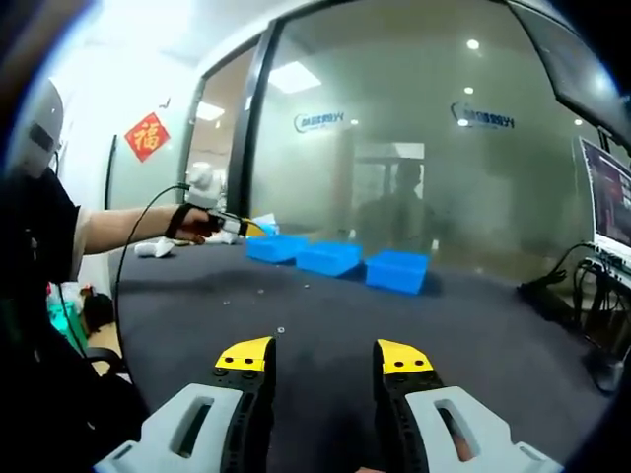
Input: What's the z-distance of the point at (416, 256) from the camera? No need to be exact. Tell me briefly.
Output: 49 centimeters.
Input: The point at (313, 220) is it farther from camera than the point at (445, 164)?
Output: Yes
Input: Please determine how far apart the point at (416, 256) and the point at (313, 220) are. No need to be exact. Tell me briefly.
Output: approx 46 centimeters
